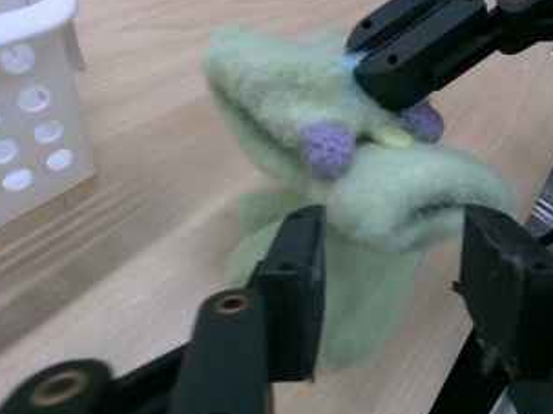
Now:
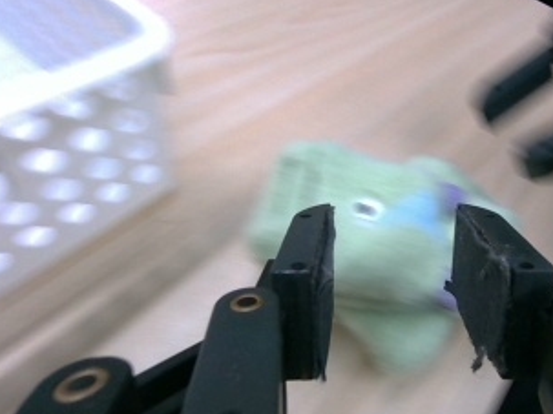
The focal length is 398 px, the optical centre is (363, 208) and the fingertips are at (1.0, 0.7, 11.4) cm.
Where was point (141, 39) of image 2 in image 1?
[41, 3]
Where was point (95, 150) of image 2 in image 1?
out of view
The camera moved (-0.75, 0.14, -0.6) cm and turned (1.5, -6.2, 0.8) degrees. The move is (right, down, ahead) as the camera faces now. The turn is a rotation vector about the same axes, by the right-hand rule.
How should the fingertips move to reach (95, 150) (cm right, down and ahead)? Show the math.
Same point in image 1: out of view, so can't triangulate
Estimated depth ≈ 13.9 cm
Right of the camera = (x - centre x) × depth / focal length = (95 - 363) × 13.9 / 398 = -9.4 cm
Down from the camera = (y - centre y) × depth / focal length = (150 - 208) × 13.9 / 398 = -2.0 cm
Offset = (right, down, depth) - fingertips = (-9.4, -2.0, 13.9) - (1.0, 0.7, 11.4) = (-10.4, -2.7, 2.5) cm
Between the fingers? no
